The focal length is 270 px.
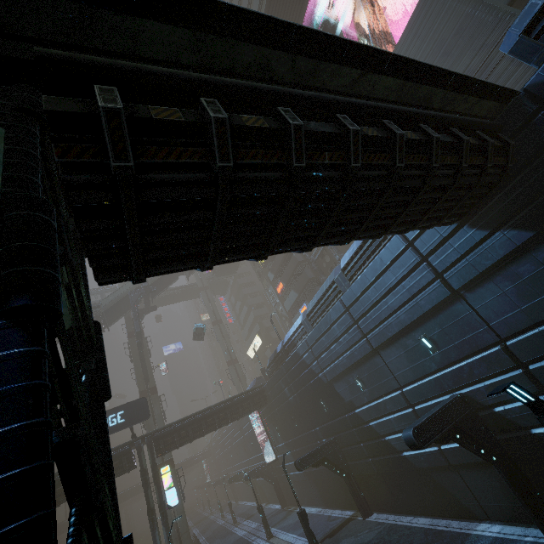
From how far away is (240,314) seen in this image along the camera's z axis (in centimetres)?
6900

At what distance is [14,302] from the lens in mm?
2002

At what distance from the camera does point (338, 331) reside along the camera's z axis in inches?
709

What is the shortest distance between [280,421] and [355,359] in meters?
16.9

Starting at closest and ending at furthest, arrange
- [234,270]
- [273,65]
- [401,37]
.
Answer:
[273,65] < [401,37] < [234,270]

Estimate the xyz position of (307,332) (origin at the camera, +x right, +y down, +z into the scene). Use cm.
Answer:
(287, 494, 2212)

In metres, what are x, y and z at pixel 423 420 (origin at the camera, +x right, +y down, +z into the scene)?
(5.80, 5.67, 10.40)

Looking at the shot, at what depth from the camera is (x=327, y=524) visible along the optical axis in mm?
20812

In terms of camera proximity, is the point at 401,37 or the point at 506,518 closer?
the point at 506,518

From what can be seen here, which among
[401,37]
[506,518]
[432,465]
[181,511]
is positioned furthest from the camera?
[181,511]

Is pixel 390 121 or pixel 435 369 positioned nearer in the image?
pixel 390 121

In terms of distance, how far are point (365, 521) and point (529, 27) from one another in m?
26.0

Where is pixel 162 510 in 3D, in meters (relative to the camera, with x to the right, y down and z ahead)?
(-9.27, 20.23, 23.08)

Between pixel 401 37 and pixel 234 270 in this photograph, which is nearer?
pixel 401 37

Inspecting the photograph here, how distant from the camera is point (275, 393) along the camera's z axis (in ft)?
94.3

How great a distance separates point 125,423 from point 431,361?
24.8 metres

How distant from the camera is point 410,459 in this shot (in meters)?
14.8

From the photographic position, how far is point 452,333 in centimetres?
1179

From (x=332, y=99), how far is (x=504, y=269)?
9019mm

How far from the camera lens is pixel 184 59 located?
14.2 ft

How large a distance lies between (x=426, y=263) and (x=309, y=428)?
62.8 feet

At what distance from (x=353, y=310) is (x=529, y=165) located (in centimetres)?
1023

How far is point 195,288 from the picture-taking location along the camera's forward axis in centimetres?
6309
